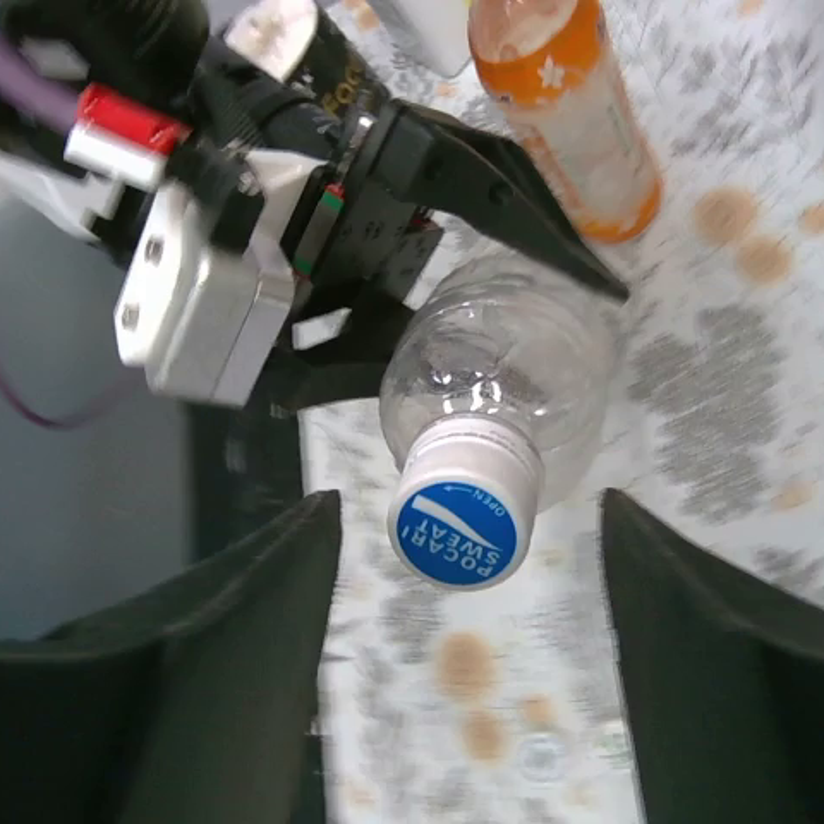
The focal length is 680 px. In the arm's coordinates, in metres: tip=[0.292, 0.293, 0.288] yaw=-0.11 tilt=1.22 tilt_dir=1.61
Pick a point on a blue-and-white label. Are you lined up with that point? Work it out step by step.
Blue-and-white label: pixel (454, 531)
Going straight down, the gripper lands at: (469, 506)
Error right in the image ≈ 0.003 m
Error up in the image ≈ -0.008 m
Image right, in the arm's axes = (cos(yaw), sin(yaw)) = (cos(-0.11), sin(-0.11)) = (0.994, -0.110)
Image up, in the arm's axes = (-sin(yaw), cos(yaw)) = (0.110, 0.994)
Move = error right * image right + error up * image up = 0.003 * (0.994, -0.110) + (-0.008) * (0.110, 0.994) = (0.002, -0.008) m
Goal = tip + move = (0.292, 0.293) + (0.002, -0.008) = (0.294, 0.285) m
Distance to move = sqrt(0.002^2 + (-0.008)^2) = 0.008 m
Lined up (within 0.02 m)? 0.008 < 0.02, so yes
